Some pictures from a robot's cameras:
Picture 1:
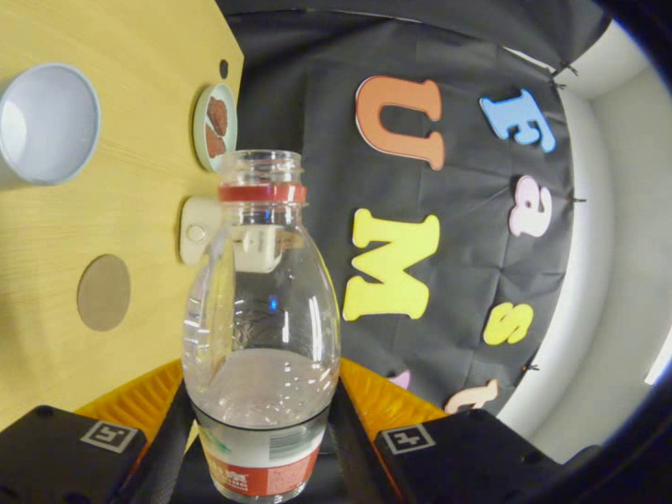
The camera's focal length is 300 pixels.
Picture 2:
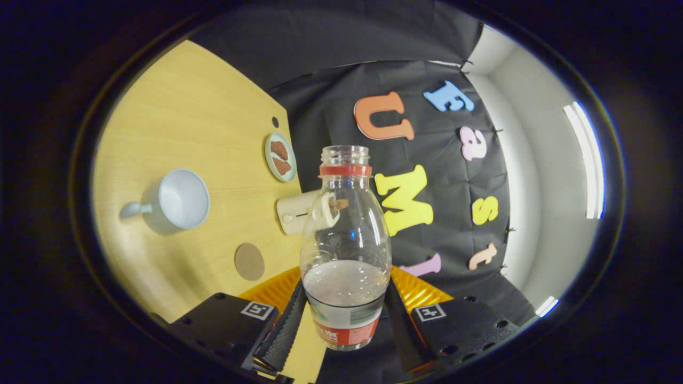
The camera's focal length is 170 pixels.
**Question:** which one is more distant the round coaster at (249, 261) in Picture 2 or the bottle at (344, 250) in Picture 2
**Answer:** The round coaster

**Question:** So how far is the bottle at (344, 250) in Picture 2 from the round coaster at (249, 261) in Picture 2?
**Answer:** About 36.9 cm

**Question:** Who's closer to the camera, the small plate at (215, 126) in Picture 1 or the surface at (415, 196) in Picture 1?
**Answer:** The small plate at (215, 126) in Picture 1

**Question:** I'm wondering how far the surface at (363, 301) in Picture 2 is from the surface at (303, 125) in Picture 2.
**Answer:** About 89.7 cm

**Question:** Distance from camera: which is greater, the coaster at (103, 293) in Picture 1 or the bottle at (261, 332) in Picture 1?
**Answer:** The coaster

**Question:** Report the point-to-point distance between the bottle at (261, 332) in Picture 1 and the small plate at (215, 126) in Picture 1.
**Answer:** About 57.8 cm

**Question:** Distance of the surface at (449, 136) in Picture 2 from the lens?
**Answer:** About 84.0 cm

